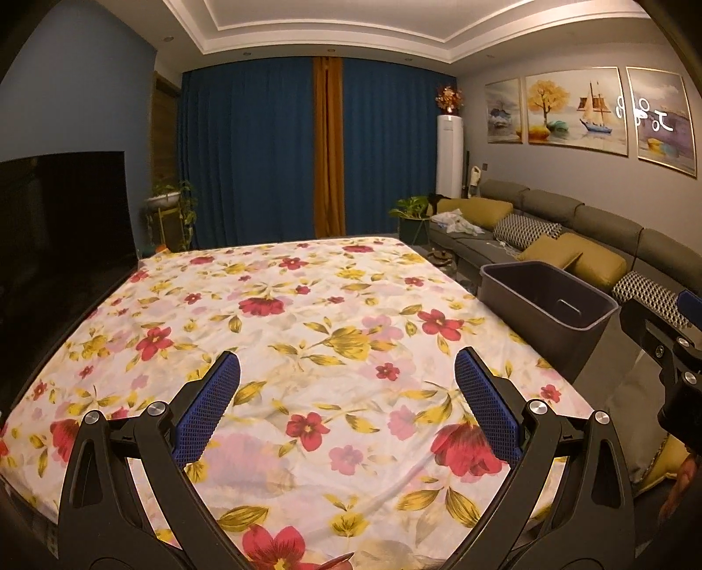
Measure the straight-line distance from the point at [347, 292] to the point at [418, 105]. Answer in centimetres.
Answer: The distance is about 344.6 cm.
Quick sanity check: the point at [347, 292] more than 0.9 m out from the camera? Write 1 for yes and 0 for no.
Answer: 0
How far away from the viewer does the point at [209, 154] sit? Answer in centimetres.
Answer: Roughly 257.9 cm from the viewpoint.
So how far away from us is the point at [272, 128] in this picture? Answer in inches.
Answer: Its depth is about 104.8 in.
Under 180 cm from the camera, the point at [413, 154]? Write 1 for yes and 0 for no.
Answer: 0
